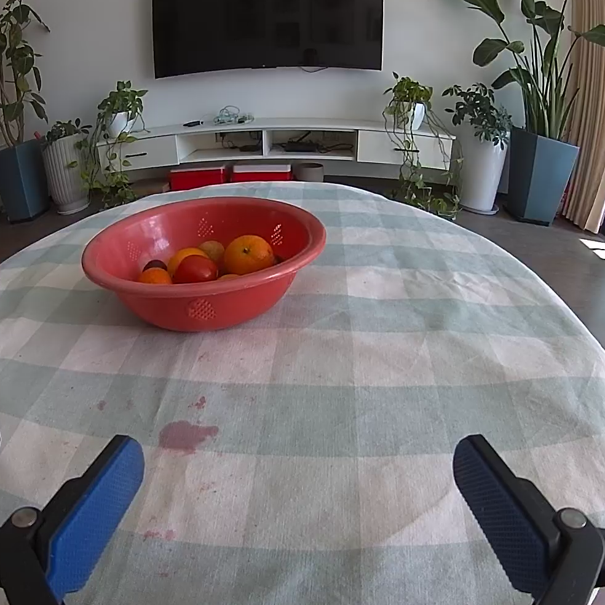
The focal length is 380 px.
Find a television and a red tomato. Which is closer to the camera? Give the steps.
Television: at (263, 10), depth ≈ 153.6 cm
Red tomato: at (195, 268), depth ≈ 27.2 cm
Depths: 27.2 < 153.6
Answer: red tomato
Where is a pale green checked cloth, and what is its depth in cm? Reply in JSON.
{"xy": [311, 554], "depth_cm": 14.6}
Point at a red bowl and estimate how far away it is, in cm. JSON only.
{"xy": [119, 251], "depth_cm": 30.1}
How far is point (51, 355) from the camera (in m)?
0.251
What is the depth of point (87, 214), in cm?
193.7
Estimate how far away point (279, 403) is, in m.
0.221
